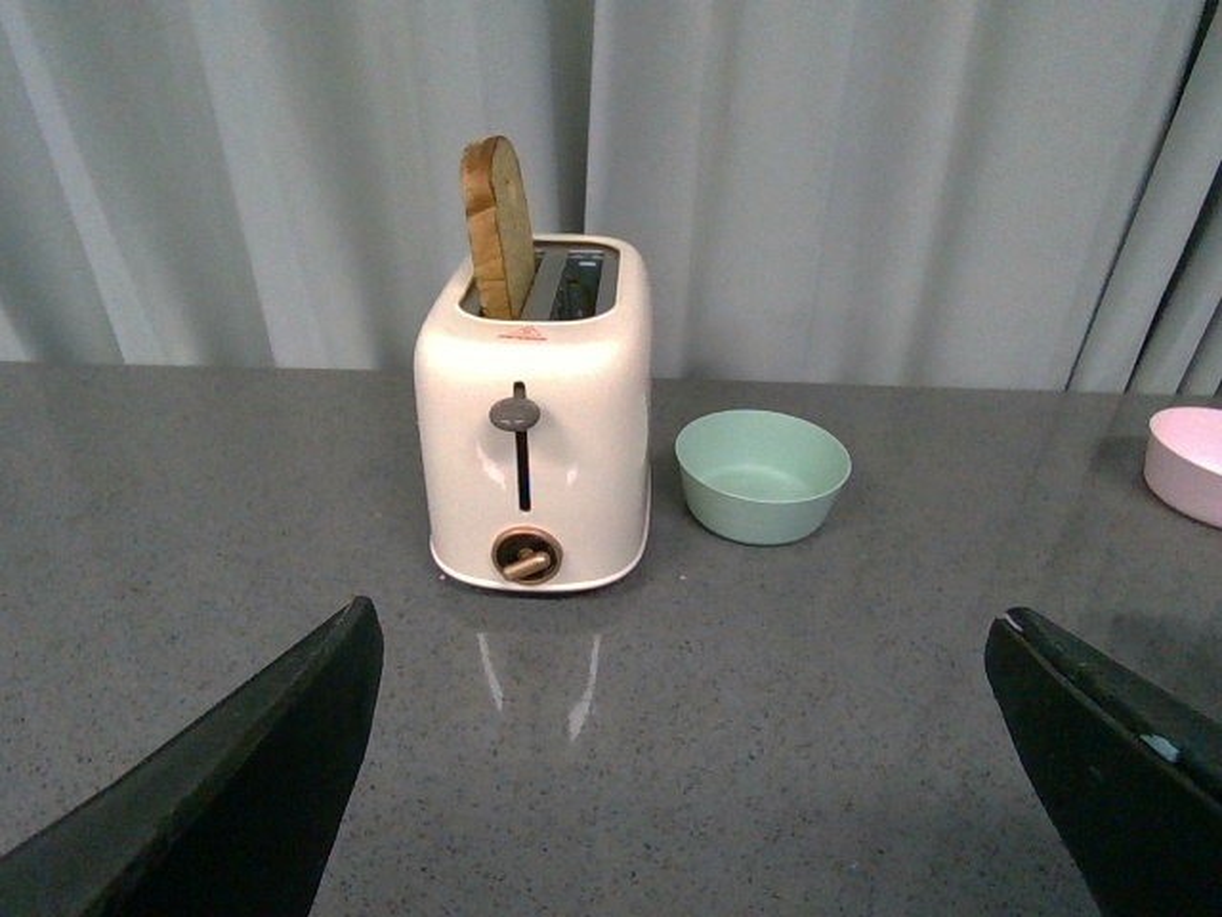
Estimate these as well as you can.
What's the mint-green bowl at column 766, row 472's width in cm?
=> That'd be about 11.3 centimeters.
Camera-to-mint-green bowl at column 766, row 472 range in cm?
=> Close to 57.9 centimeters.
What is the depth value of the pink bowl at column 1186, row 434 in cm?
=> Somewhere near 61.4 centimeters.
